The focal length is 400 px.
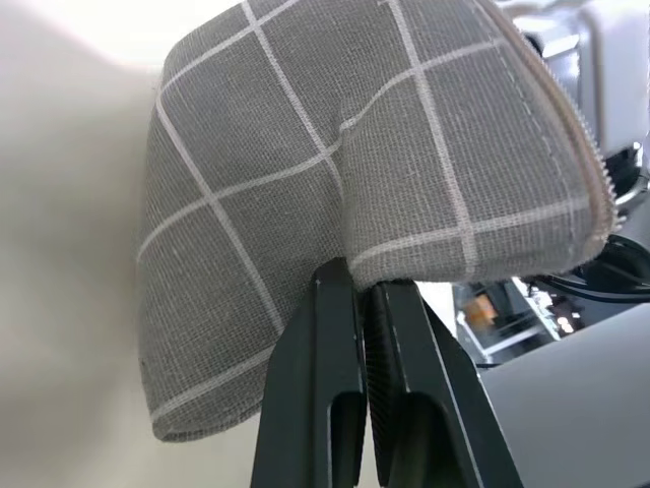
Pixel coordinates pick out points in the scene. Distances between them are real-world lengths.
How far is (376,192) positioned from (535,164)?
31 mm

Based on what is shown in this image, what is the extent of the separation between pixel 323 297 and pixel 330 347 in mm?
11

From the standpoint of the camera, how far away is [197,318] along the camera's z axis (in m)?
0.092

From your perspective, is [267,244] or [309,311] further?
[267,244]

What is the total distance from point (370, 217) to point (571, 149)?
40 mm

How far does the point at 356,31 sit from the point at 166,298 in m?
0.082

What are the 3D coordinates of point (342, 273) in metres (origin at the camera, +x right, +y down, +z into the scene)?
(0.004, 0.006, 0.077)

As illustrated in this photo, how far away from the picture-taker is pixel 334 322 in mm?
66

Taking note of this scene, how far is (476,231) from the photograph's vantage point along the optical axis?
74 mm

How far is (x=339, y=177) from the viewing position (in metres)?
0.101

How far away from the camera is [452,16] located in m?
0.089

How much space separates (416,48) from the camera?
0.091 meters

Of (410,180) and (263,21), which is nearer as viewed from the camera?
(410,180)

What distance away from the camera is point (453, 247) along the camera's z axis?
0.074 meters

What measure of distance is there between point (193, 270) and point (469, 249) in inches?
2.48

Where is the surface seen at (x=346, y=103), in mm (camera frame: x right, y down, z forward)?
(6, -36, 102)

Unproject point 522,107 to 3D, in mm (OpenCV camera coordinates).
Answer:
(39, -27, 79)

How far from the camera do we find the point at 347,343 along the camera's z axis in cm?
6.3

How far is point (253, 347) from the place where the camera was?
0.089 metres

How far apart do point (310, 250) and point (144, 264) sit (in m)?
0.044
